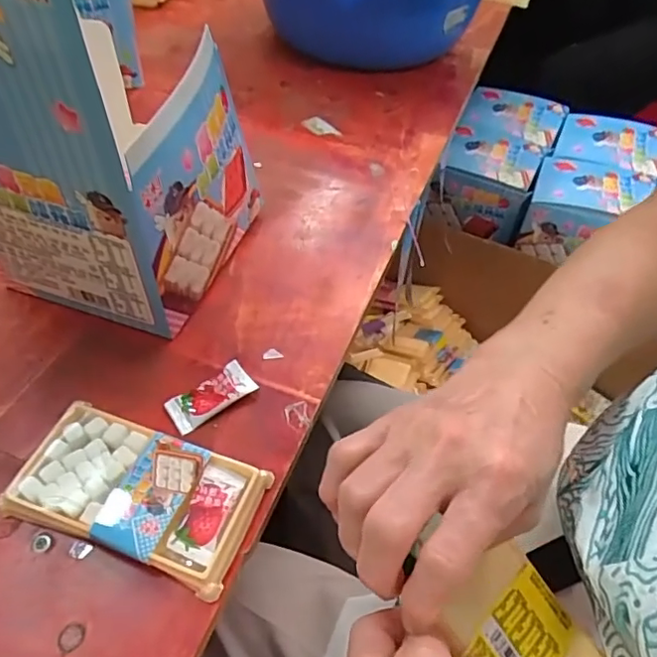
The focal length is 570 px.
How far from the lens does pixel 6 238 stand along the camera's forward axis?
38.1 centimetres

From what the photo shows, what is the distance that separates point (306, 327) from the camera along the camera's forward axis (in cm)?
42.0

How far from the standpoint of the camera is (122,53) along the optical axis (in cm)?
61.0

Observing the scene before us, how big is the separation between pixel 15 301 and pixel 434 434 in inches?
13.44

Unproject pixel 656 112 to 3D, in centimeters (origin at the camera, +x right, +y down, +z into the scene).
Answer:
(79.9, -52.3, 143.4)

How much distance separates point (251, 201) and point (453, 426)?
12.06 inches

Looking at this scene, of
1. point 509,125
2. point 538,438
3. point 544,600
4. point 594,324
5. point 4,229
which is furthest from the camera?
point 509,125

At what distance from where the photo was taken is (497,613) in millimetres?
253

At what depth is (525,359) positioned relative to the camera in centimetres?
28.4

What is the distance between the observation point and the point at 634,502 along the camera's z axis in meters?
0.249

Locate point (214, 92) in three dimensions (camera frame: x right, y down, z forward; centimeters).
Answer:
(-7.7, -15.8, 39.2)

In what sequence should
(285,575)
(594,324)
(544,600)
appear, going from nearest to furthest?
(544,600)
(594,324)
(285,575)

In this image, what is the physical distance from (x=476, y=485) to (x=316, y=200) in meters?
0.366

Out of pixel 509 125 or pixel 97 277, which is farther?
pixel 509 125

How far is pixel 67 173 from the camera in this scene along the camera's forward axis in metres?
0.315

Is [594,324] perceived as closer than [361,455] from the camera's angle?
No

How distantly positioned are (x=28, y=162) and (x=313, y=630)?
13.80 inches

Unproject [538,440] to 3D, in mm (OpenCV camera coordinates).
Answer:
(88, 47, 238)

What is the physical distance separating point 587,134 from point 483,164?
22.3 cm

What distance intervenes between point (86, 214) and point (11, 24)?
0.339 ft

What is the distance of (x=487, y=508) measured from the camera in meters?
0.210

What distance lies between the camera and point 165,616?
0.928 ft

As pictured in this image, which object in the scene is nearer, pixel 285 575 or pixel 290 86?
pixel 285 575
